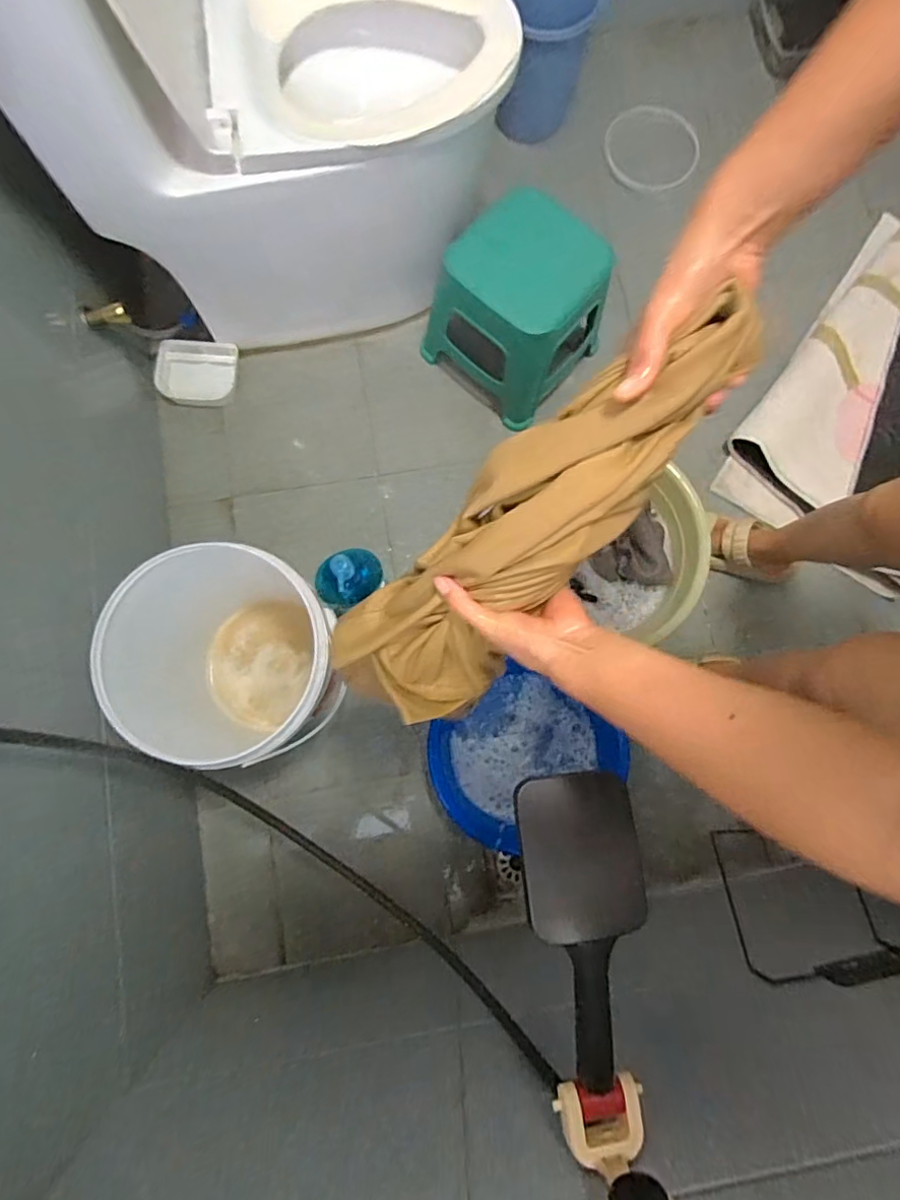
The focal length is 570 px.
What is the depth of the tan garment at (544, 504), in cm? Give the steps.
Edges: (742, 292), (373, 695)
Actual size: about 41.2 cm
Size in pixels = sqrt((742 - 373)^2 + (695 - 292)^2) = 546 px
Depth = focal length * actual size / size in pixels = 570 * 41.2 / 546 = 43.0 cm
